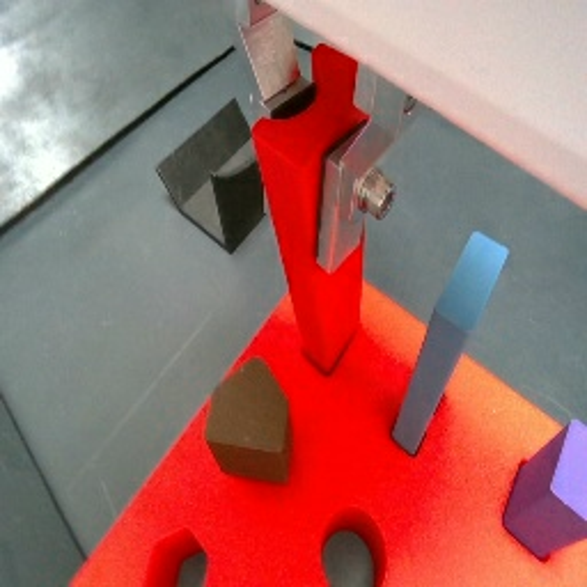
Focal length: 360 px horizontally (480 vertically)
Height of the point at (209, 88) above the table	0 centimeters
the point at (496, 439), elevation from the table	5 centimeters
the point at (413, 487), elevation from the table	5 centimeters
